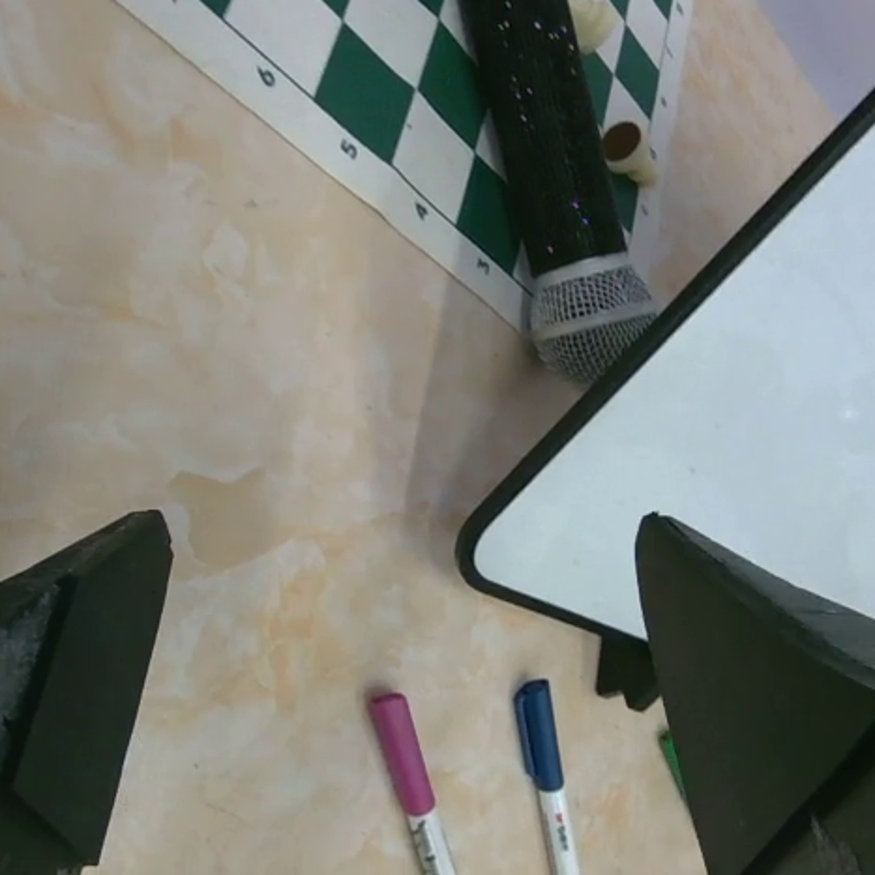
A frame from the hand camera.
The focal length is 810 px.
Operator: If the microphone located at (594, 308) were knocked straight sideways toward the closer of the photo's left and right edges, which edge would it head for, left or right?
Robot: Right.
Operator: Coming at the marker located at (390, 707) from the same side as the microphone located at (594, 308): is that the right or left in the camera image?
Robot: Right.
Operator: Would the marker located at (390, 707) have a bigger row number than the microphone located at (594, 308) in an image array where row 0 is the top?
Robot: Yes.
